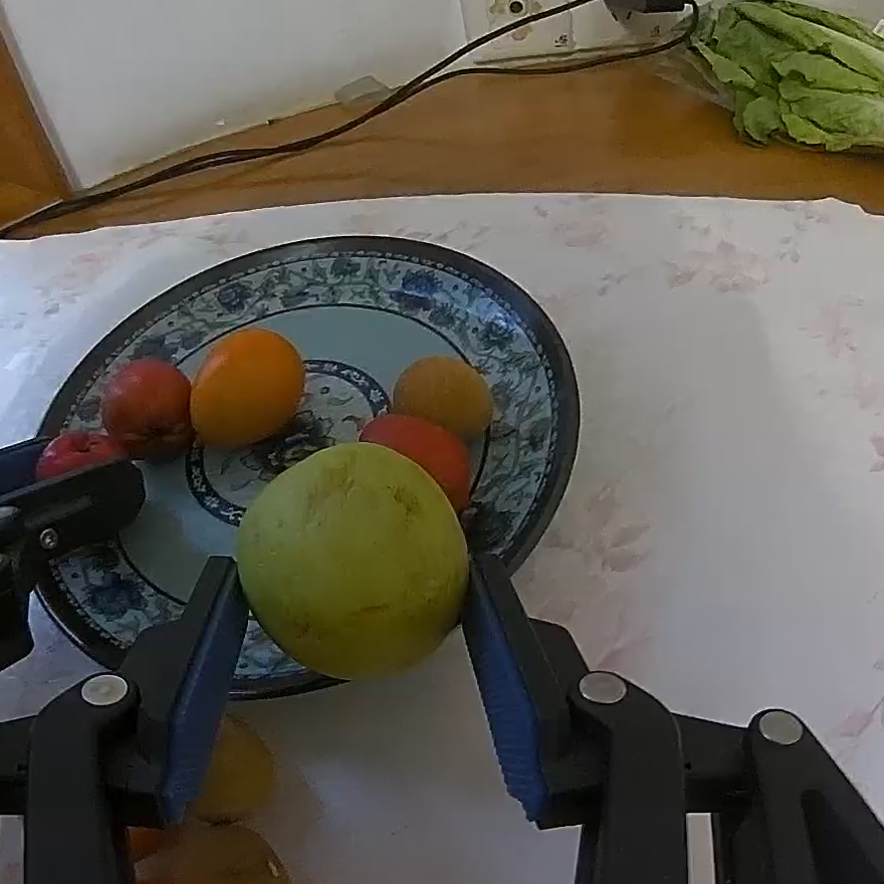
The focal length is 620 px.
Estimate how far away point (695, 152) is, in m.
0.292
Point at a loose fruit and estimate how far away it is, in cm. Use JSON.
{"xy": [225, 875], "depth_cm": 9.6}
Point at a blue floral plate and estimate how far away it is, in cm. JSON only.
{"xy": [517, 329], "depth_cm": 19.1}
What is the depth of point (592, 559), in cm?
14.9
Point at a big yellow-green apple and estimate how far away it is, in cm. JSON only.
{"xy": [352, 557], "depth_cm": 10.0}
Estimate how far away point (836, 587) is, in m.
0.120
